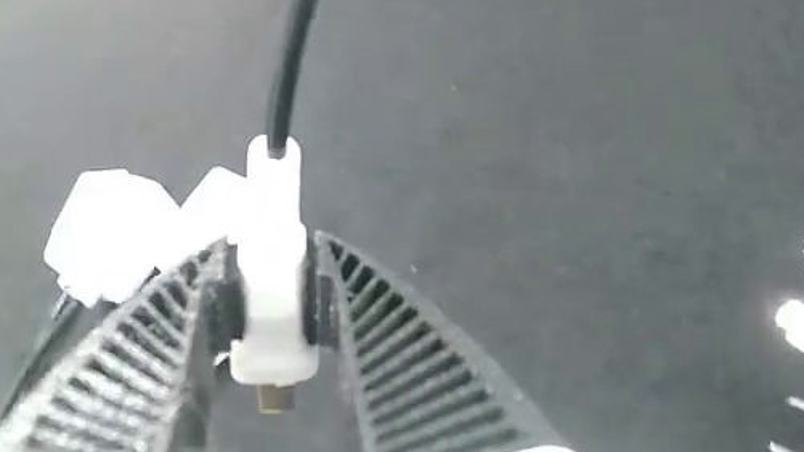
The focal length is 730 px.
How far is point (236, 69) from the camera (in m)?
0.398
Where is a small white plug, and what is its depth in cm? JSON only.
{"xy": [275, 356], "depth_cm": 12.6}
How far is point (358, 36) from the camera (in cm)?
36.9
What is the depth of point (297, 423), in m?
0.243
